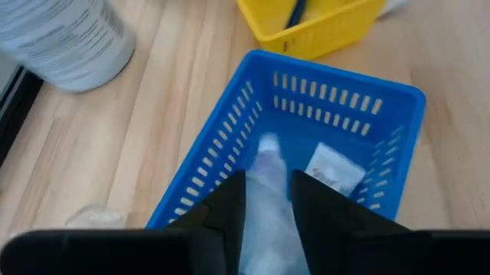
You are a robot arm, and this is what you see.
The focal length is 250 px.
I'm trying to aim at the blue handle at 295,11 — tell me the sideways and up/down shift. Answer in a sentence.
Aligning the claw with the blue handle at 295,11 in the gripper's frame takes 1.4 in to the right and 3.6 in up.
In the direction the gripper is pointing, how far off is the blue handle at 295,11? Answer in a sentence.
Only counting the approach direction, the blue handle at 295,11 is forward of the fingertip plane by 6.8 in.
